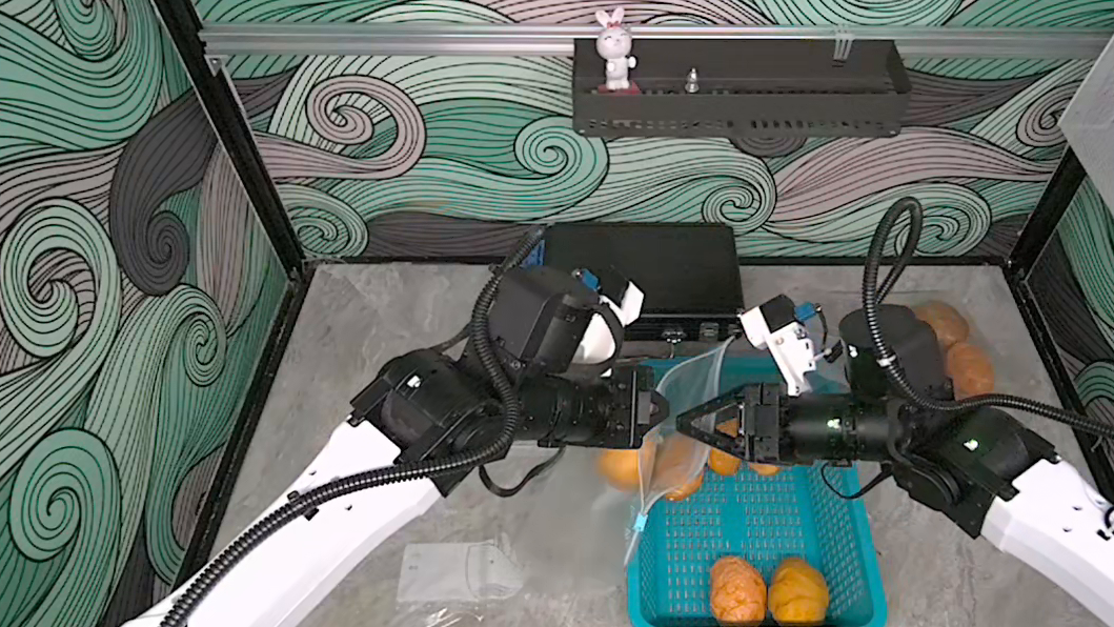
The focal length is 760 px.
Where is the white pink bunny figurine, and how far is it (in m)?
(613, 41), 0.905 m
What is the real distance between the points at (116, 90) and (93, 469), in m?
0.42
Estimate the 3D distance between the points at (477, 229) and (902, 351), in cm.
83.1
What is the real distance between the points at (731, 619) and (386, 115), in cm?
80.7
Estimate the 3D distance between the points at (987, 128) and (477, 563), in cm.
91.5
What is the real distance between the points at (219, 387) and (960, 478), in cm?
96.0
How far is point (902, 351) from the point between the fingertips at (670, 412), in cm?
21.8
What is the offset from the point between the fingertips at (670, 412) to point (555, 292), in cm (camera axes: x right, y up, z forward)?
-8.6, 10.0, -18.3
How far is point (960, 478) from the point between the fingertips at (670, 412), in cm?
25.0
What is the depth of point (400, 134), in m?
1.11
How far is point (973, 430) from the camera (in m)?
0.55
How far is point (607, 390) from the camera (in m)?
0.60
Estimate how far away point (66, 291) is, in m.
0.78
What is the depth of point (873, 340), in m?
0.55
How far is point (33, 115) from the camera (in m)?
0.73
